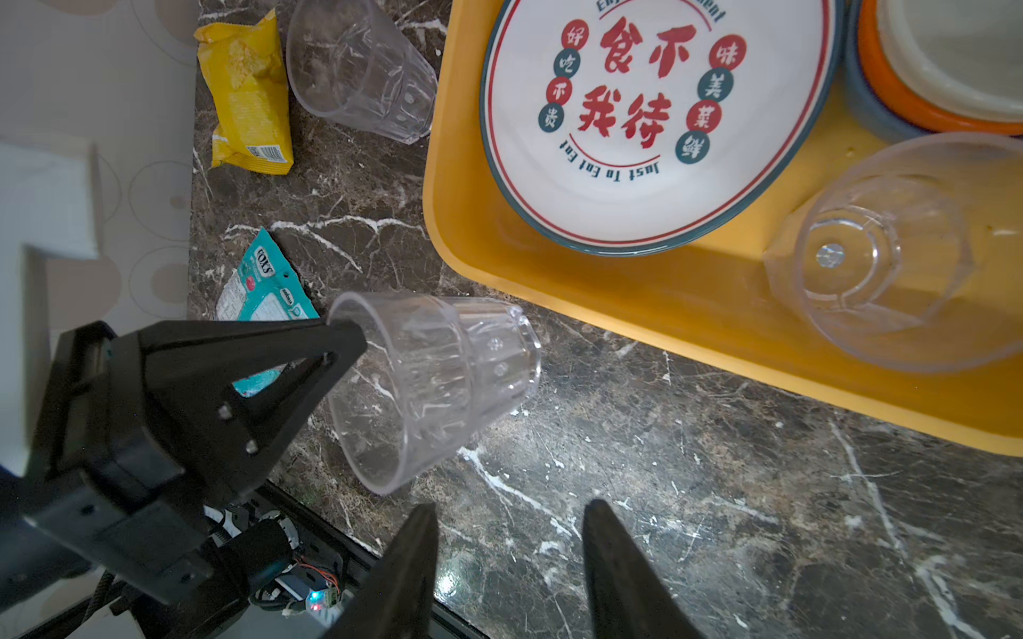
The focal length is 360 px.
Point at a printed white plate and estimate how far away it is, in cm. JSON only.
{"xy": [651, 105], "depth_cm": 22.3}
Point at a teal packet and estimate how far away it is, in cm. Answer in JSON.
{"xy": [260, 296], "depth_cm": 39.8}
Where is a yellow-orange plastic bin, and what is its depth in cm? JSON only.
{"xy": [687, 300], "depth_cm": 24.6}
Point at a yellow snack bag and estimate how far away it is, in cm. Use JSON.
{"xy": [240, 51], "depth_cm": 34.2}
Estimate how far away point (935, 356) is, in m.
0.142
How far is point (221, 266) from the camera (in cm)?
46.0
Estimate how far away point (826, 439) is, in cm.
22.9
